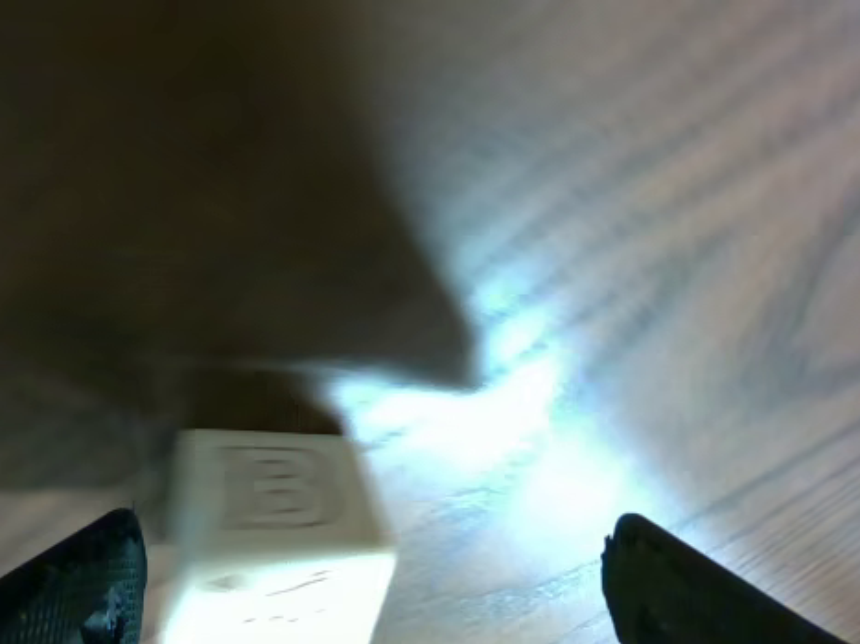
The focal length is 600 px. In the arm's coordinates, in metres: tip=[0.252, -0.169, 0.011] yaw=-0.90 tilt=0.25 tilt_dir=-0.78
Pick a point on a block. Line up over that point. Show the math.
Block: at (284, 543)
Spot straight below the gripper: (369, 544)
Offset right in the image ≈ -0.014 m
Offset up in the image ≈ 0.008 m
Image right, in the arm's axes = (cos(yaw), sin(yaw)) = (cos(-0.90), sin(-0.90)) = (0.622, -0.783)
Image up, in the arm's axes = (-sin(yaw), cos(yaw)) = (0.783, 0.622)
Move = offset right × image right + offset up × image up = -0.014 × (0.622, -0.783) + 0.008 × (0.783, 0.622) = (-0.002, 0.016) m
Goal = tip + move = (0.252, -0.169) + (-0.002, 0.016) = (0.250, -0.153) m
Length of the move = √((-0.002)² + 0.016²) = 0.016 m
Lined up before the move (within 0.02 m)? 0.016 < 0.02, so yes
